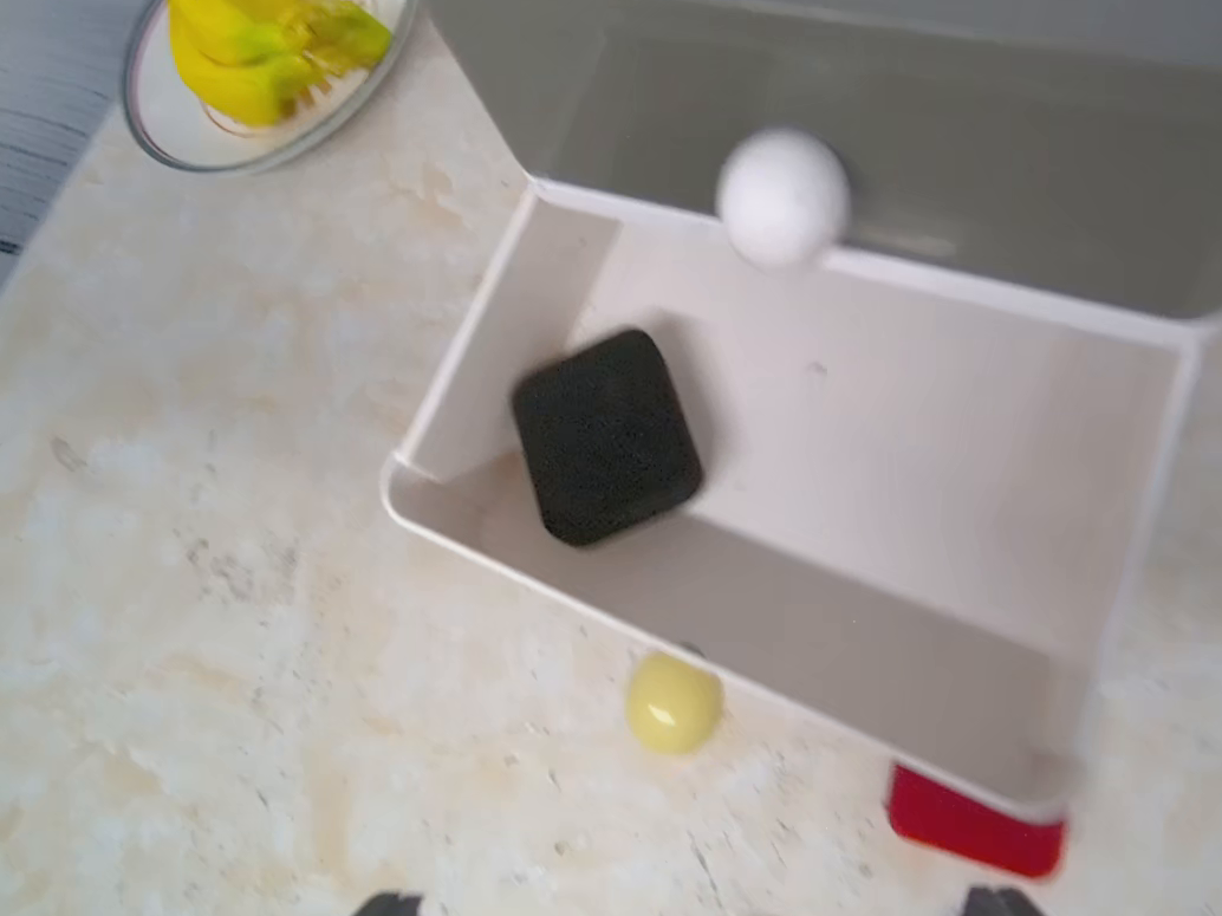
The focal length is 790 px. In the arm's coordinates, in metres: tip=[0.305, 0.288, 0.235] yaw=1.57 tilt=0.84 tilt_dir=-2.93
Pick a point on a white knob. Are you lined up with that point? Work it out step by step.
White knob: pixel (784, 193)
Spot straight below the gripper: (836, 812)
Error right in the picture ≈ 0.008 m (as if seen from straight overhead; perspective puts the point's pixel left of the landing spot)
Error up in the picture ≈ 0.121 m
Picture right, in the arm's axes = (cos(yaw), sin(yaw)) = (cos(1.57), sin(1.57)) = (0.001, 1.000)
Picture up, in the arm's axes = (-sin(yaw), cos(yaw)) = (-1.000, 0.001)
Move = error right * picture right + error up * picture up = 0.008 * (0.001, 1.000) + 0.121 * (-1.000, 0.001) = (-0.121, 0.008) m
New position = tip + move = (0.305, 0.288) + (-0.121, 0.008) = (0.184, 0.296) m
Length of the move = sqrt((-0.121)^2 + 0.008^2) = 0.121 m
Lined up (within 0.02 m)? 0.121 >= 0.02, so no
